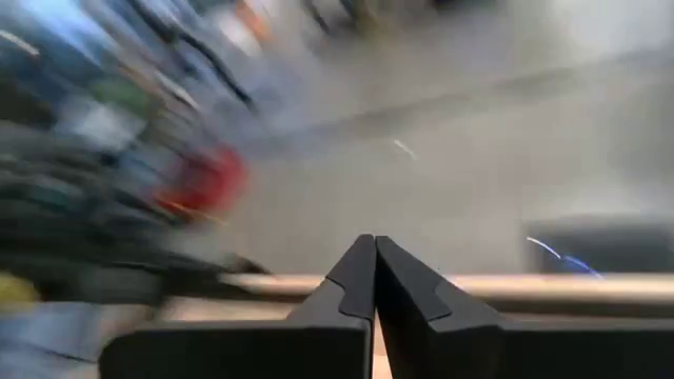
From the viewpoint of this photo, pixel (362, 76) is 2.96 m away.
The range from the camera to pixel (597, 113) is 1.56 m.
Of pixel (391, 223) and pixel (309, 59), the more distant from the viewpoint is pixel (309, 59).
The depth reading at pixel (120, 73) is 2.92 m.
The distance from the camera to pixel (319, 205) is 2.08 m.
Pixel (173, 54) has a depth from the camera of 3.23 m.
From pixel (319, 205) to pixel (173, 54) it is 2.34 m.
